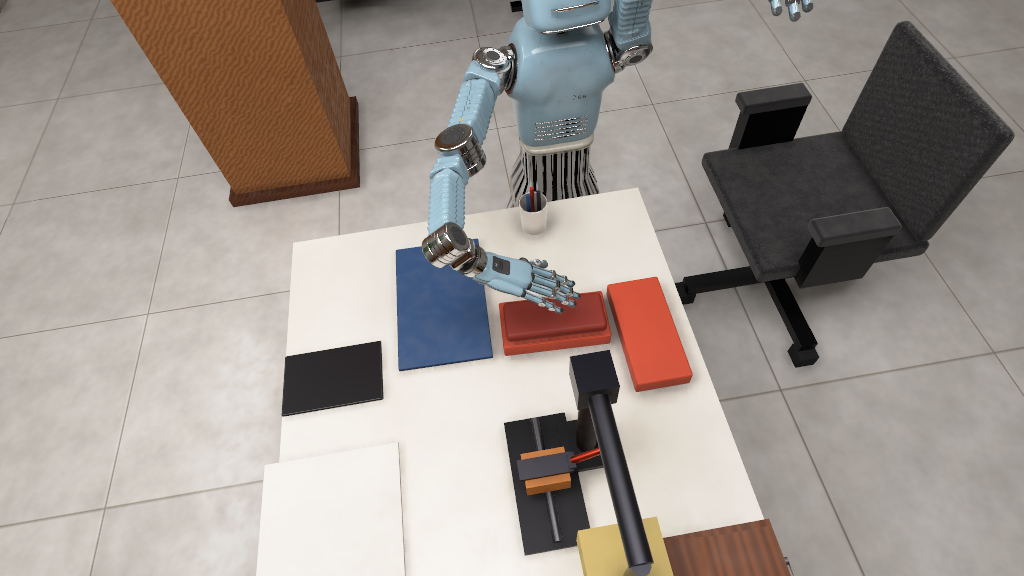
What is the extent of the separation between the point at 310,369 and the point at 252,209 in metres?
1.630

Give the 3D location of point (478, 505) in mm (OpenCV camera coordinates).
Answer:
(-71, 458, 1258)

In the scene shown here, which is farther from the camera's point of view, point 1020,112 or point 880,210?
point 1020,112

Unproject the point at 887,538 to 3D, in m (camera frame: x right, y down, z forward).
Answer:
(1.165, 0.777, 1.852)

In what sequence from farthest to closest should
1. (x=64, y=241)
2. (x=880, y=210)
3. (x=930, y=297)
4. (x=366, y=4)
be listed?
(x=366, y=4) → (x=64, y=241) → (x=930, y=297) → (x=880, y=210)

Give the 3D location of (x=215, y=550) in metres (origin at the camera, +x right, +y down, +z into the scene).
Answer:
(-0.971, 0.859, 1.954)

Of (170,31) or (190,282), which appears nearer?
(170,31)

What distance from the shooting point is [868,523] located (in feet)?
6.165

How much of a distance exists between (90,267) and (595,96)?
239.6 cm

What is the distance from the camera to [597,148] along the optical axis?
2.884 m

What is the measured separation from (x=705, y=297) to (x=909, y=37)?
1.073 meters

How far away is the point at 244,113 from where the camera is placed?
2442 millimetres

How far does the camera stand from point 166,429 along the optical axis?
7.228 ft

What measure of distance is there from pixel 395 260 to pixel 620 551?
0.957 metres

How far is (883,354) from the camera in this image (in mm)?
2196

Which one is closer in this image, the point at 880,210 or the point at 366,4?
the point at 880,210

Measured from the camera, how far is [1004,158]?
269.1 centimetres

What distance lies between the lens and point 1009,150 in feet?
8.910

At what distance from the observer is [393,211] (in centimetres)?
273.7

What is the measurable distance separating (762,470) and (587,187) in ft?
3.630

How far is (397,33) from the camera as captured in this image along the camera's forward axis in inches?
138.65

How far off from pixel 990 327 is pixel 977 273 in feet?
0.824

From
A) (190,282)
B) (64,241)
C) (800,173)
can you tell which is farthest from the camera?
(64,241)
